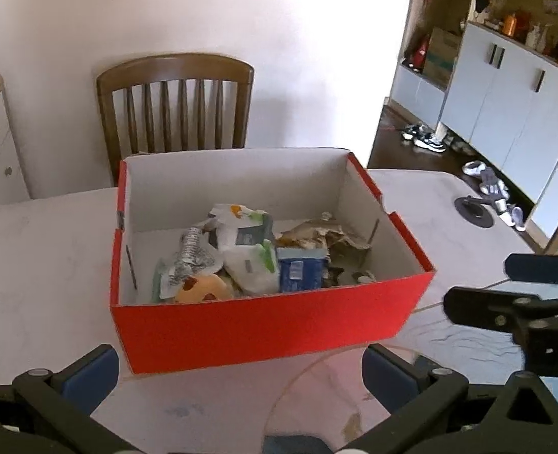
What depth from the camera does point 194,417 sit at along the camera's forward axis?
295 millimetres

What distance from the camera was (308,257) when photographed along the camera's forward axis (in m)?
0.386

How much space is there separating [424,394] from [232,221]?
0.339 m

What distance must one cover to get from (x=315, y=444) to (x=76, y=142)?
1101mm

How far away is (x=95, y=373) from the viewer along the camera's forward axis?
0.333ft

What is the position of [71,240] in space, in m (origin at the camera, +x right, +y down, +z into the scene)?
(-0.262, 0.014, 0.431)

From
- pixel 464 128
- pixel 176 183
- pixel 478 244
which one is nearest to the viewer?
pixel 176 183

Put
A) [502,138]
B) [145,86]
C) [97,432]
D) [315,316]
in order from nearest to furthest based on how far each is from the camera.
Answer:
[97,432], [315,316], [145,86], [502,138]

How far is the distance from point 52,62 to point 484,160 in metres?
2.520

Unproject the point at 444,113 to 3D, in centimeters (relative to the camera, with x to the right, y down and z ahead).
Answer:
(121.4, -83.4, 250.1)

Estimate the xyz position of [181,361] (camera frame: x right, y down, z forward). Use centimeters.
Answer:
(-8.6, 12.0, 31.7)

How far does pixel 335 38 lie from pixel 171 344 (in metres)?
1.141

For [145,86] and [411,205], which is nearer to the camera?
[411,205]

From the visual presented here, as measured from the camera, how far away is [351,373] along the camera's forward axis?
13.90 inches

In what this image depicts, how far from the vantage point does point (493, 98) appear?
2.057m

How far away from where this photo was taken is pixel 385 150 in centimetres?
247.9

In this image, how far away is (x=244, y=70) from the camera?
102.7 cm

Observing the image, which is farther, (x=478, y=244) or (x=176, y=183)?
(x=478, y=244)

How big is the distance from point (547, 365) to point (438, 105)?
9.290ft

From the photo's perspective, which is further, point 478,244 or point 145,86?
point 145,86

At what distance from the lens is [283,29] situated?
1.060m

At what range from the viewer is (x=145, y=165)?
0.403 meters

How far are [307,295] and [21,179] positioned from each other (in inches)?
42.44
